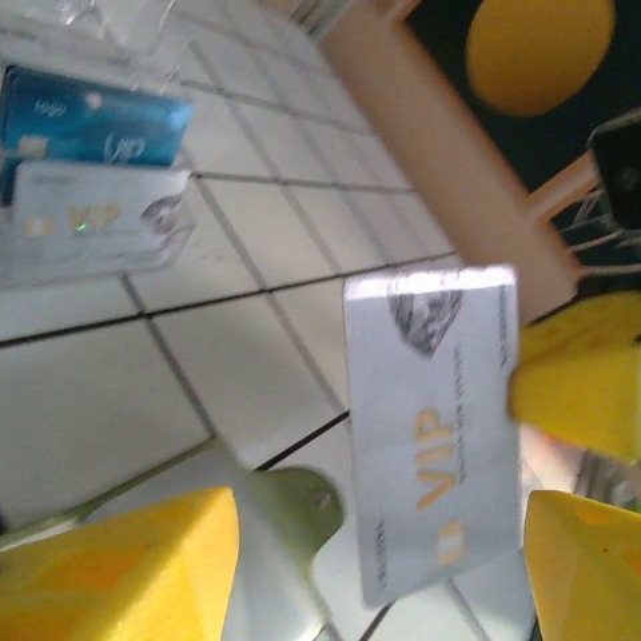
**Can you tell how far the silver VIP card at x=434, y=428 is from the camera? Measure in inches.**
Roughly 5.6 in from the viewpoint.

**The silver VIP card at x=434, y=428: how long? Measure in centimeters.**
Probably 8.6 cm.

